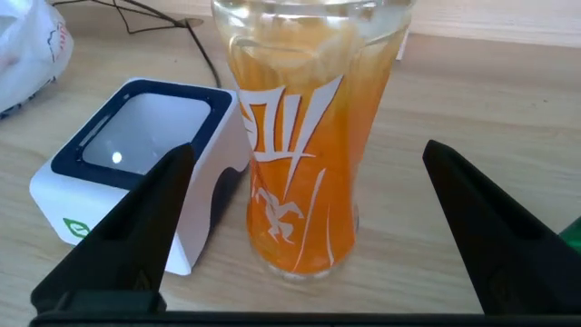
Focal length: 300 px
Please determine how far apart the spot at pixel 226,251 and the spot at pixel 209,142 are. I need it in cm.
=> roughly 7.2 cm
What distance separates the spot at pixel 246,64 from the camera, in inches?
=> roughly 3.4 in
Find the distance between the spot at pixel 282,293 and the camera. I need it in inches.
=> roughly 6.9 in
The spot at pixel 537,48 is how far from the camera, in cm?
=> roughly 40.3 cm
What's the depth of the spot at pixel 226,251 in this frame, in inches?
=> roughly 7.7 in
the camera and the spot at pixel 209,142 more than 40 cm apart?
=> nope
